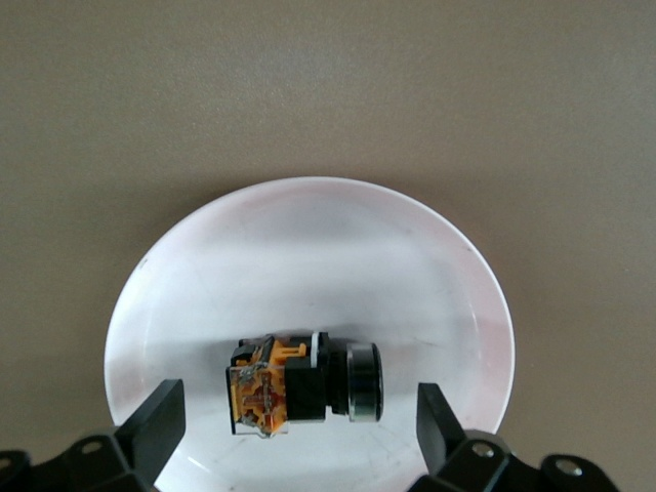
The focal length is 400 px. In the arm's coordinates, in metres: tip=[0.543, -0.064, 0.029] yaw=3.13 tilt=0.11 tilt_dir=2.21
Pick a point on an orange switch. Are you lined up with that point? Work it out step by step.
Orange switch: at (302, 390)
Going straight down, the gripper lands at: (304, 386)
Gap right in the image ≈ -0.001 m
Gap up in the image ≈ -0.002 m
Image right, in the arm's axes = (cos(yaw), sin(yaw)) = (cos(3.13), sin(3.13)) = (-1.000, 0.012)
Image up, in the arm's axes = (-sin(yaw), cos(yaw)) = (-0.012, -1.000)
Move = gap right × image right + gap up × image up = -0.001 × (-1.000, 0.012) + (-0.002) × (-0.012, -1.000) = (0.001, 0.002) m
Target = tip + move = (0.543, -0.064) + (0.001, 0.002) = (0.544, -0.062) m
Distance to move = √(0.001² + 0.002²) = 0.002 m
Lined up (within 0.02 m)? 0.002 < 0.02, so yes
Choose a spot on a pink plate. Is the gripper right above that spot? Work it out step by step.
Pink plate: at (309, 257)
Going straight down, the gripper lands at: (304, 386)
Gap right in the image ≈ 0.003 m
Gap up in the image ≈ 0.050 m
Image right, in the arm's axes = (cos(yaw), sin(yaw)) = (cos(3.13), sin(3.13)) = (-1.000, 0.012)
Image up, in the arm's axes = (-sin(yaw), cos(yaw)) = (-0.012, -1.000)
Move = gap right × image right + gap up × image up = 0.003 × (-1.000, 0.012) + 0.050 × (-0.012, -1.000) = (-0.004, -0.050) m
Target = tip + move = (0.543, -0.064) + (-0.004, -0.050) = (0.539, -0.114) m
Distance to move = √((-0.004)² + (-0.050)²) = 0.050 m
Lined up (within 0.02 m)? 0.050 ≥ 0.02, so no
